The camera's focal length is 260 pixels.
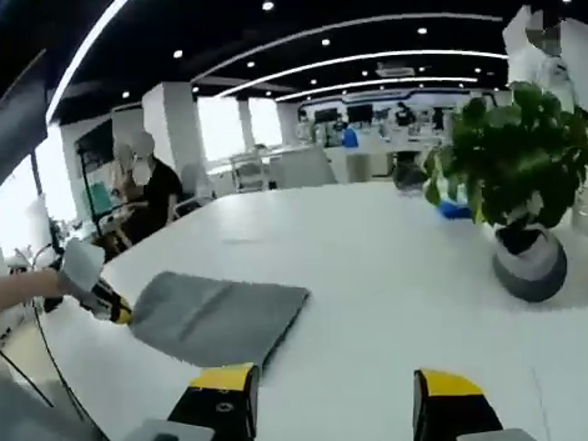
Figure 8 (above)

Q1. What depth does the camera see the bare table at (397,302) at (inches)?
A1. About 13.6 inches.

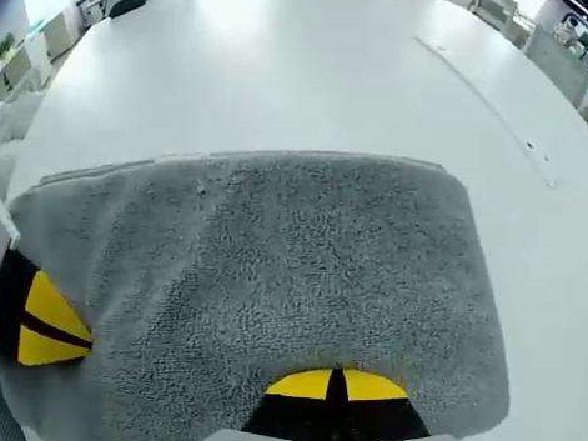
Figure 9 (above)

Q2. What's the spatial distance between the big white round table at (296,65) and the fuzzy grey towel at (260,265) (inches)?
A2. approx 7.9 inches

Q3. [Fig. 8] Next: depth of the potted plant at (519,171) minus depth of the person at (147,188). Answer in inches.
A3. Looks like -72.6 inches.

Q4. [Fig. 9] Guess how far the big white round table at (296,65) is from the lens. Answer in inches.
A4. That's 9.0 inches.

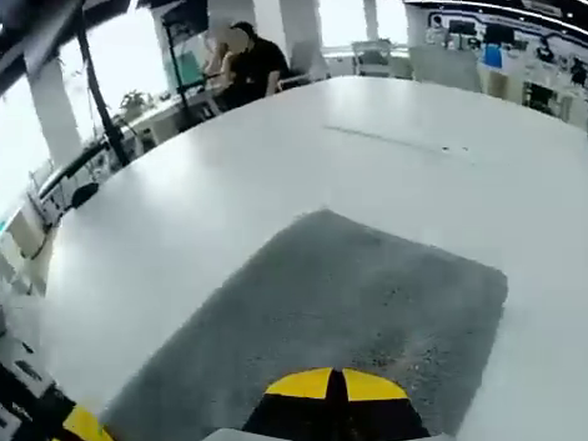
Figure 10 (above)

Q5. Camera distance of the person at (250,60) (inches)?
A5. About 70.1 inches.

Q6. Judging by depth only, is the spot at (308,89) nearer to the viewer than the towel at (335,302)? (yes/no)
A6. no

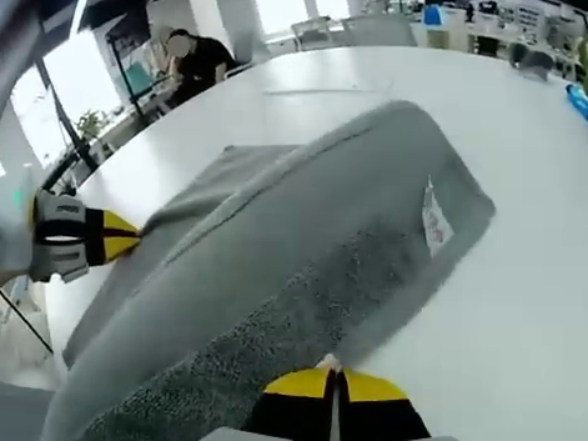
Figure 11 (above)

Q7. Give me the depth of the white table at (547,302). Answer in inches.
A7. Estimated at 3.7 inches.

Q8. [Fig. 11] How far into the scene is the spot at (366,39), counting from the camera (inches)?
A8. It's roughly 53.9 inches from the lens.

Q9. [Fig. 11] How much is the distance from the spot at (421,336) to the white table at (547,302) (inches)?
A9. Just about 3.3 inches.

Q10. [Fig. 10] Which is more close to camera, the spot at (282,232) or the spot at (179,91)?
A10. The spot at (282,232) sits closer.

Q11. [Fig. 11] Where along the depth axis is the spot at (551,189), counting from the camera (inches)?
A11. 5.8 inches.

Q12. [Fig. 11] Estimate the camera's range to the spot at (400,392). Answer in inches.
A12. I'd estimate 2.9 inches.

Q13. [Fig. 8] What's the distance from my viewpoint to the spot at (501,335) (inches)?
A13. Somewhere near 8.7 inches.

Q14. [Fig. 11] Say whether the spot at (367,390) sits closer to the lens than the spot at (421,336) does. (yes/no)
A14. yes

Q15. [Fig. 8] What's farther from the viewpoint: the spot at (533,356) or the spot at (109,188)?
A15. It would be the spot at (109,188).

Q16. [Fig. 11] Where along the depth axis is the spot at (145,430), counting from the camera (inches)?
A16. I'd say 3.3 inches.

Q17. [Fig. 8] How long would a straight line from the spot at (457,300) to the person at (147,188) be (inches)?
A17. Looks like 95.7 inches.

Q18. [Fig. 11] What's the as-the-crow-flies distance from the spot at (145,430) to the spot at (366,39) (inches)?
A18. Approximately 74.1 inches.

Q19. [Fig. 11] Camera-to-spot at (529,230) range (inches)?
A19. Roughly 5.2 inches.

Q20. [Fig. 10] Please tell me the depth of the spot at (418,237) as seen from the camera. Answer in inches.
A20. Maybe 8.1 inches.

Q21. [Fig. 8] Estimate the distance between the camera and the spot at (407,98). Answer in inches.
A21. 199.2 inches, roughly.

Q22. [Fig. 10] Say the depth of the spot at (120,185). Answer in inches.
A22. 20.8 inches from the camera.

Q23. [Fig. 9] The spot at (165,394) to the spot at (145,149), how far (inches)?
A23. 6.4 inches

